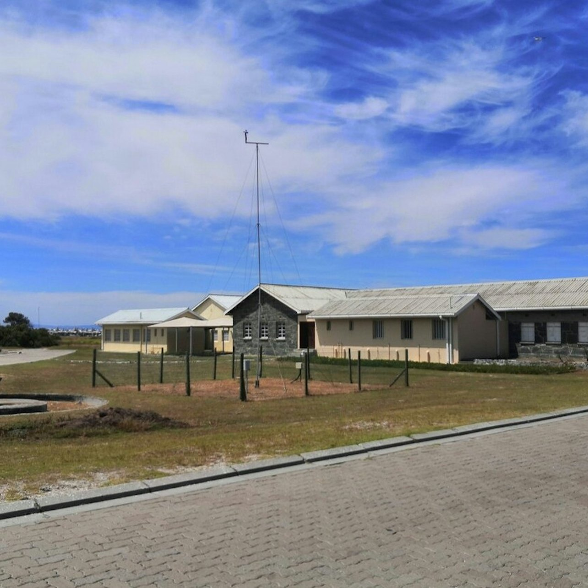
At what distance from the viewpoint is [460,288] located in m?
41.1

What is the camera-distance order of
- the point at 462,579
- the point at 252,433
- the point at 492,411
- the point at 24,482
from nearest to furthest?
the point at 462,579, the point at 24,482, the point at 252,433, the point at 492,411

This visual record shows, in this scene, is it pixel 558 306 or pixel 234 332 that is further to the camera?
pixel 234 332

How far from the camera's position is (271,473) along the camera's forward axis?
25.7 feet

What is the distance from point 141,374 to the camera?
2762cm

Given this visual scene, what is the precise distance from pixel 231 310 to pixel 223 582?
43.0 meters

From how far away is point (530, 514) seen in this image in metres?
6.18

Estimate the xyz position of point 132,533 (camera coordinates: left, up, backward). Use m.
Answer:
(1.36, -2.02, -5.45)

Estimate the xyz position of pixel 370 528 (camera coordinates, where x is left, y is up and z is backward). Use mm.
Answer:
(-677, -2072, -5715)

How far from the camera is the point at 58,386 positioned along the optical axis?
71.1 feet

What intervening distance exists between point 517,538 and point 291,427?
6.44 meters

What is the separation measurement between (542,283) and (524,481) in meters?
31.9

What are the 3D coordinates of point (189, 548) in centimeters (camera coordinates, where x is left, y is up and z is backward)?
(82, -200, -510)

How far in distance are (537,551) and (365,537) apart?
1.38m

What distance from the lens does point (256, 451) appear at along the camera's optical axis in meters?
8.96

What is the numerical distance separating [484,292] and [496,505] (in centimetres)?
3391

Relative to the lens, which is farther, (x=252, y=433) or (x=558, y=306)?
(x=558, y=306)

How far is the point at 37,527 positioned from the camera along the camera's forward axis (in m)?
5.61

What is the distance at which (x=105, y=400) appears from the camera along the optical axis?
1686cm

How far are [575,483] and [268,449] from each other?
396 centimetres

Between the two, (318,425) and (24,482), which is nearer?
(24,482)

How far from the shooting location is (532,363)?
3188 centimetres

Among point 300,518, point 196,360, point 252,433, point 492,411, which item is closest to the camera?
point 300,518
